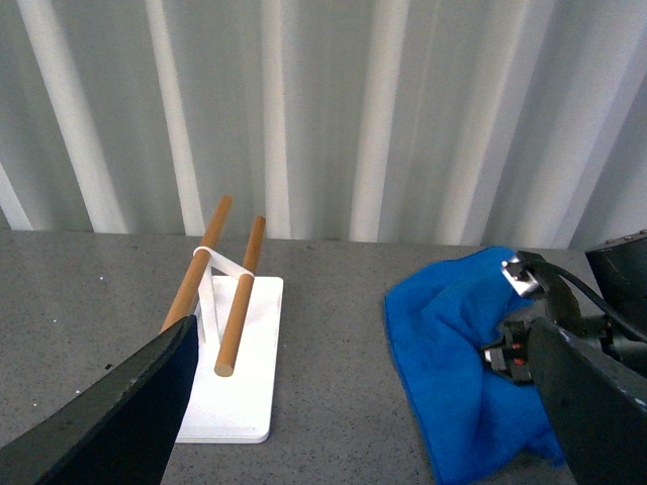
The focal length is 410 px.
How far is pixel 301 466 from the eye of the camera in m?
0.354

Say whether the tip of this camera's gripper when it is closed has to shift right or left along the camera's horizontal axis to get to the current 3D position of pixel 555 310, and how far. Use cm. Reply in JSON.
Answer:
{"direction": "right", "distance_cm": 17.2}

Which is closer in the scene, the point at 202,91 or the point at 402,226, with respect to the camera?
the point at 202,91

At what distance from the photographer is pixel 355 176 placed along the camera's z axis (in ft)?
2.114

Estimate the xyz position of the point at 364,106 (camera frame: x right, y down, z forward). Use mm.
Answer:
(59, -203, 575)

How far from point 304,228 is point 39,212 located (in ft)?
1.470

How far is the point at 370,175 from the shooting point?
24.55 inches

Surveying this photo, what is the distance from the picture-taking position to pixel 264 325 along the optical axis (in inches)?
19.61

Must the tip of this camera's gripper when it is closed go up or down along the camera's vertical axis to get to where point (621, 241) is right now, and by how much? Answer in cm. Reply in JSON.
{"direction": "up", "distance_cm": 2.6}

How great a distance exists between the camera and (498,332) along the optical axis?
421 millimetres

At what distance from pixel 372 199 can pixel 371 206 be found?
0.53 inches

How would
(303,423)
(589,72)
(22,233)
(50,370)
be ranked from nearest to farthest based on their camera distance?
(303,423)
(50,370)
(589,72)
(22,233)

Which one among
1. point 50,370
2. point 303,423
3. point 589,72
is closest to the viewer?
point 303,423

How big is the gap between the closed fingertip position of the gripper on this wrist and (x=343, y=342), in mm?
398

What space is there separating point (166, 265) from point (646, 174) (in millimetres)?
779

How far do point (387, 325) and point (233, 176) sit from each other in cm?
34.5

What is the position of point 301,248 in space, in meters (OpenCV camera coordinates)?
(-0.035, -0.001, 0.670)

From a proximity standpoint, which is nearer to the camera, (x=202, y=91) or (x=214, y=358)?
(x=214, y=358)

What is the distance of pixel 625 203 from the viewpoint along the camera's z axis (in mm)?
685

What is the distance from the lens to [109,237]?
0.669 metres

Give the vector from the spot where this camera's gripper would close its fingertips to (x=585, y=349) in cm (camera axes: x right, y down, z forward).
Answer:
(4.8, 0.0, -1.6)

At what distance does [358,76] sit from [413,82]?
7.8 cm

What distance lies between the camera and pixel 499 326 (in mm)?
403

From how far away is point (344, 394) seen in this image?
421 millimetres

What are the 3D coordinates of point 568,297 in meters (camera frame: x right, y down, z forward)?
(0.194, 0.039, 0.317)

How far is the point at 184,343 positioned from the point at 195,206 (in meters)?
0.589
